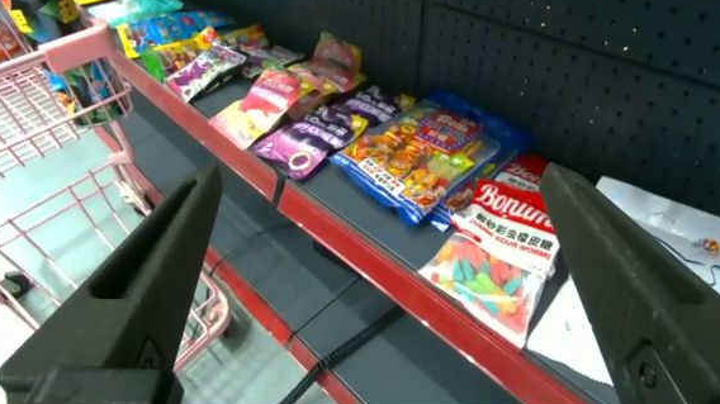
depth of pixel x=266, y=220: 1053mm.
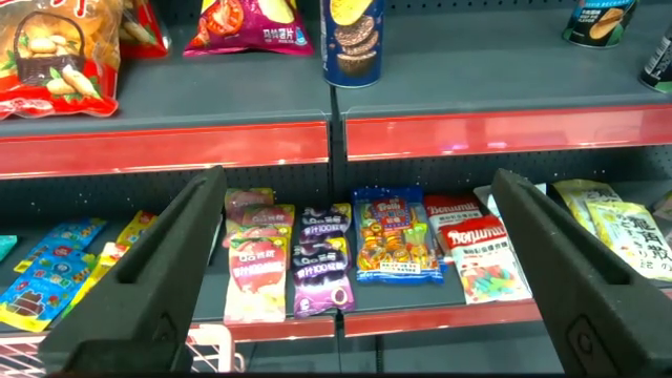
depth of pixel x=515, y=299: 622mm.
